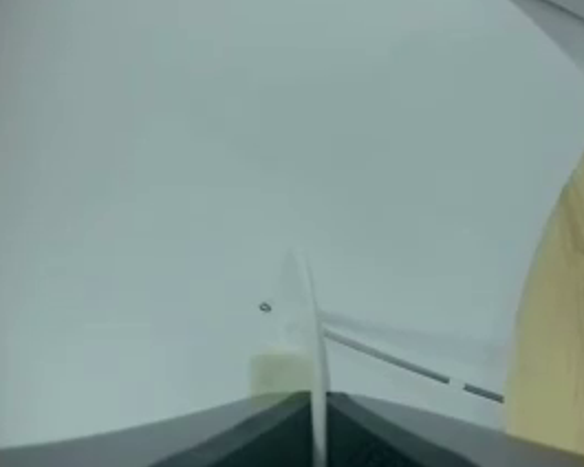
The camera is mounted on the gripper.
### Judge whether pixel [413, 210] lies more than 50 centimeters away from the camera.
Yes.

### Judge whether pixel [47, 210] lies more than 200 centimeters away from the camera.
No.

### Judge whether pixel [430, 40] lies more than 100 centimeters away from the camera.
No.

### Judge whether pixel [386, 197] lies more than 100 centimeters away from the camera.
No.

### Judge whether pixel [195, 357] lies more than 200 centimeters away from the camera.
No.

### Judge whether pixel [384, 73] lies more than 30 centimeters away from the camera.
Yes.

